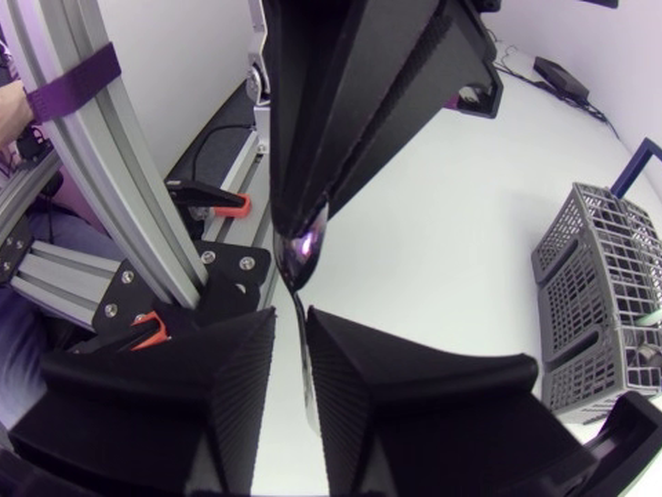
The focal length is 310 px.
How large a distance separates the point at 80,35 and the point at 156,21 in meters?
1.614

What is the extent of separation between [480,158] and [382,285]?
30.5cm

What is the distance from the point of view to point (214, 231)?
0.313m

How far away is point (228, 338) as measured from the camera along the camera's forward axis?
0.066 meters

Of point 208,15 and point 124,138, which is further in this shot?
point 208,15

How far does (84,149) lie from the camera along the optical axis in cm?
9.1

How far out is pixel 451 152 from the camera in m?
0.470

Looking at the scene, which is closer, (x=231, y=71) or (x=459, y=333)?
(x=459, y=333)

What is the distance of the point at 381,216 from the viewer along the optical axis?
1.248 feet

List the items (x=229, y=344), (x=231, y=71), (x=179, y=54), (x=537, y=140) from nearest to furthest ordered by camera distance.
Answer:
(x=229, y=344), (x=537, y=140), (x=179, y=54), (x=231, y=71)

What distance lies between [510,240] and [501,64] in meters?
0.850

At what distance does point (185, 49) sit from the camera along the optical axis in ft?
4.422

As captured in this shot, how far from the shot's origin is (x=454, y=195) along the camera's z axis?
407mm

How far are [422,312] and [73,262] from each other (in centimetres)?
40.1

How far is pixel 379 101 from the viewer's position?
69 mm

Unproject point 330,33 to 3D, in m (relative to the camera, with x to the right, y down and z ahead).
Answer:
(0.002, -0.063, 0.077)

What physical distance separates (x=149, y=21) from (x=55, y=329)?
140.8 cm

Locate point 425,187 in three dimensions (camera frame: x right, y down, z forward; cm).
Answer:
(13.2, -8.3, 41.5)

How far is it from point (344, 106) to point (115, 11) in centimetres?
152.9

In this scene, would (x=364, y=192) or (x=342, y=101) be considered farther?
(x=364, y=192)

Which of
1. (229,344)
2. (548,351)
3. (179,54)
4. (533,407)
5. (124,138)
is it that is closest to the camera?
(533,407)

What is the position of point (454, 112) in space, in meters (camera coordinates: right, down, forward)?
(0.257, -0.269, 0.560)

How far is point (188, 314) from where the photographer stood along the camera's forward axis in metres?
0.196
